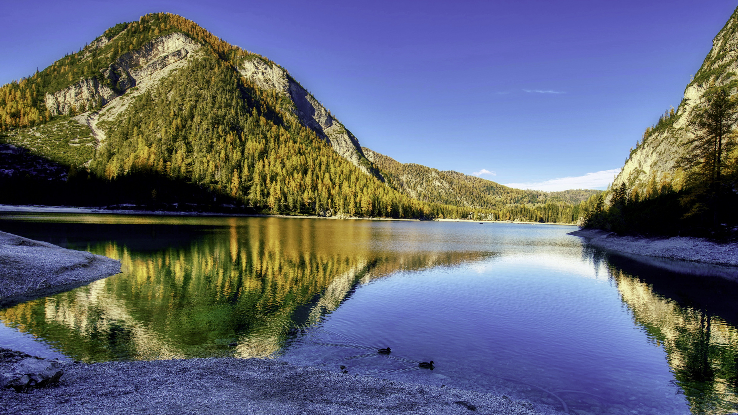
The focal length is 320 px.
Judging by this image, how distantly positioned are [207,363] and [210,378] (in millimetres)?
1444

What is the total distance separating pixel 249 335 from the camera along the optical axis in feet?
44.8

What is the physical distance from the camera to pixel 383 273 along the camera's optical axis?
28.8 m

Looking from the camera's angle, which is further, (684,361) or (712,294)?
(712,294)

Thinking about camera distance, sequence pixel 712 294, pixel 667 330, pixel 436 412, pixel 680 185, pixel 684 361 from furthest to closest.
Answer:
pixel 680 185 → pixel 712 294 → pixel 667 330 → pixel 684 361 → pixel 436 412

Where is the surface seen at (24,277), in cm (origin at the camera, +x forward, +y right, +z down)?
(1889, -2035, 412)

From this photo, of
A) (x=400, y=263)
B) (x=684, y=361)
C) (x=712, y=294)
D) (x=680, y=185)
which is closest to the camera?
(x=684, y=361)

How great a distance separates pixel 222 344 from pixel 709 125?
57.9 meters

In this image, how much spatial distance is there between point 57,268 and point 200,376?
64.2 ft

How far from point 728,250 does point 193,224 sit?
92.9 metres

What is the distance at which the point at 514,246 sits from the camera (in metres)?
60.3

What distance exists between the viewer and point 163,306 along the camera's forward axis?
55.8 feet

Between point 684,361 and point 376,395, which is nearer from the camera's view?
point 376,395

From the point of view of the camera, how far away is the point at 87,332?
42.8 ft

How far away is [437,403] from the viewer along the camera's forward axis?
848 centimetres

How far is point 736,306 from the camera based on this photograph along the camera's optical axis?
20844 mm

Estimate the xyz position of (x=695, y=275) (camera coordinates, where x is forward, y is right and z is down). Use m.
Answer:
(31.11, 31.76, 6.63)

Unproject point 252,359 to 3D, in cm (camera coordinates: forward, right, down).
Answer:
(1118, -407, 531)

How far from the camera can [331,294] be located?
819 inches

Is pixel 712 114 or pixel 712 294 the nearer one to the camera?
pixel 712 294

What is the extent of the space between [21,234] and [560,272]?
206 feet

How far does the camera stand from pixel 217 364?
34.6 ft

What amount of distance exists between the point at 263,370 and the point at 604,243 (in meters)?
76.3
